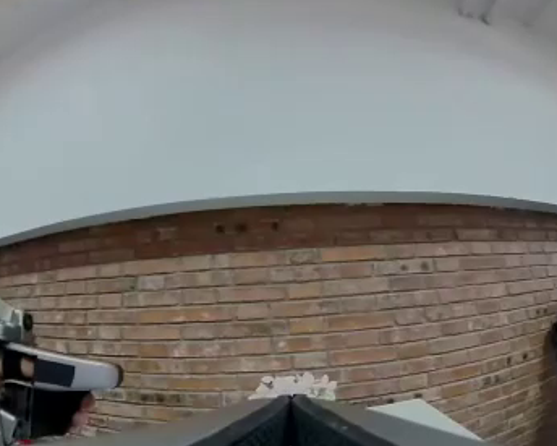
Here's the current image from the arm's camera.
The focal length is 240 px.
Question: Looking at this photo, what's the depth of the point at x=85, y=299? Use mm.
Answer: about 802 mm

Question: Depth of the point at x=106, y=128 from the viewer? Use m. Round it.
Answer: about 0.87 m

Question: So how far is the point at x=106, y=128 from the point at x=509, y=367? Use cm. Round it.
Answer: about 189 cm

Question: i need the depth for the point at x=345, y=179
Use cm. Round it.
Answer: about 76 cm

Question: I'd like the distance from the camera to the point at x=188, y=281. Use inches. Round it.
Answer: about 32 in

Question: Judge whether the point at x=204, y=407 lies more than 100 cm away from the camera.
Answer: no

